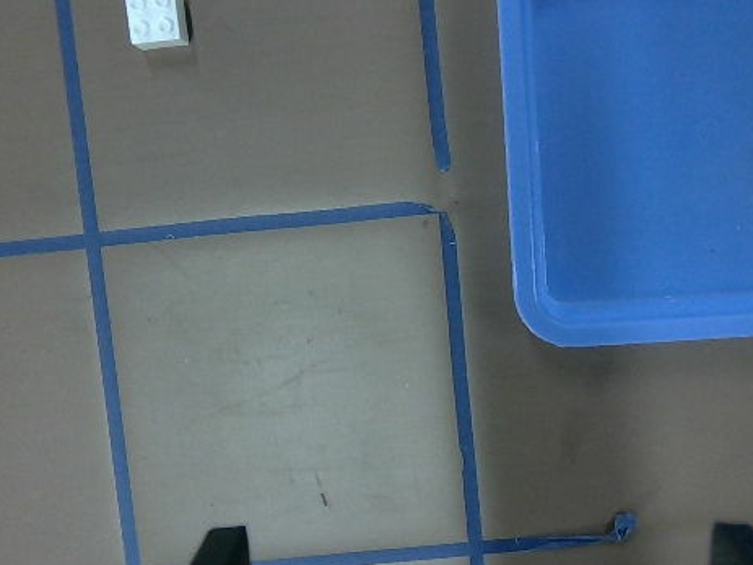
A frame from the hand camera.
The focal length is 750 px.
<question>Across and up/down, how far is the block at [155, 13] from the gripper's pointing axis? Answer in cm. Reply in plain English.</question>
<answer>To center the block at [155, 13] on the tool axis, the gripper moves 18.5 centimeters left and 18.1 centimeters up.</answer>
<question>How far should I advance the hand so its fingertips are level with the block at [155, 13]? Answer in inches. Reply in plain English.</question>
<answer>Moving straight along its axis, the tool tip reaches the level of the block at [155, 13] after 13.4 inches.</answer>
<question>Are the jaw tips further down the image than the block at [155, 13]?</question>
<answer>Yes.</answer>
